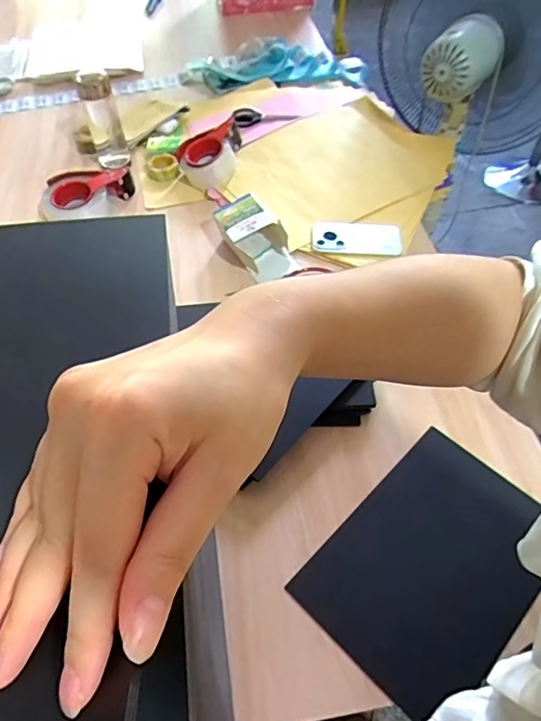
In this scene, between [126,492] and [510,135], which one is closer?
[126,492]

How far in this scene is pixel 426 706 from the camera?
0.519 m

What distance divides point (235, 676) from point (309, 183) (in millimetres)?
857

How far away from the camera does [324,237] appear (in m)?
0.938

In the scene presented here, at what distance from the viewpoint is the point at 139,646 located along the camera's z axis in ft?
0.472

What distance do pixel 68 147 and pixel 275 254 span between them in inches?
25.41

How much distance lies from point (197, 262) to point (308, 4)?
1551mm

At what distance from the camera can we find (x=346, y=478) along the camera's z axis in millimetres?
678

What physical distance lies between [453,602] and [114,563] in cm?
55.1

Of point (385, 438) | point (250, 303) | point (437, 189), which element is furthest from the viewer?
point (437, 189)

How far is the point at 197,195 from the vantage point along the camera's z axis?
107.9cm

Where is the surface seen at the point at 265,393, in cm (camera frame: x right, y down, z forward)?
(-0.2, 1.2, 18.6)

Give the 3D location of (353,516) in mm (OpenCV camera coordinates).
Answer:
(105, 198, 645)

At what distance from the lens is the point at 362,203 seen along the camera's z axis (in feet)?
3.341

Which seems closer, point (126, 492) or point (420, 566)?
point (126, 492)

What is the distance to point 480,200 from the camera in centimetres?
219.8

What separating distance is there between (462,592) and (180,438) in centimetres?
55.6

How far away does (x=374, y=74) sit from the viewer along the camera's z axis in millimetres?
1293

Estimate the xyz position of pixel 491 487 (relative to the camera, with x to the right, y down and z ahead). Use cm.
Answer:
(28.4, 16.3, 65.4)

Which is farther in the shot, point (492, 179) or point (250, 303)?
point (492, 179)

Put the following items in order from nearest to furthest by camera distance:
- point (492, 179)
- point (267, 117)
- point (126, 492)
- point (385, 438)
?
1. point (126, 492)
2. point (385, 438)
3. point (267, 117)
4. point (492, 179)

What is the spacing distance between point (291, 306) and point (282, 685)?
0.483m

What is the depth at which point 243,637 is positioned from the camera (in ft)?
1.816
